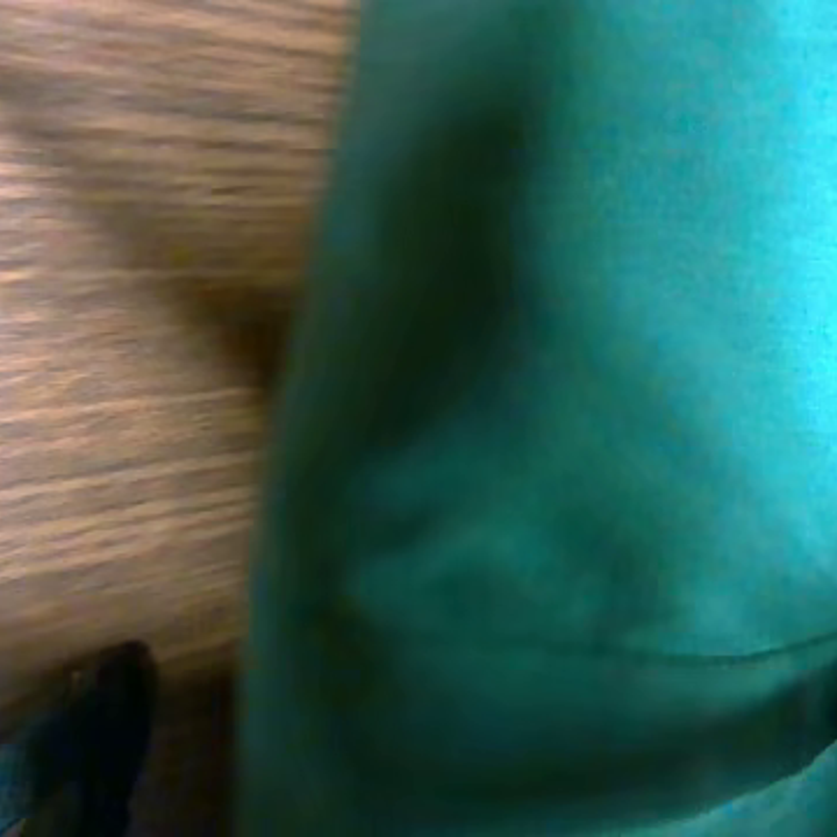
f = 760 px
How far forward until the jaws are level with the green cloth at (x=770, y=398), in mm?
51

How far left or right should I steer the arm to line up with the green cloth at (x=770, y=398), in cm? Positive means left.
-4.7

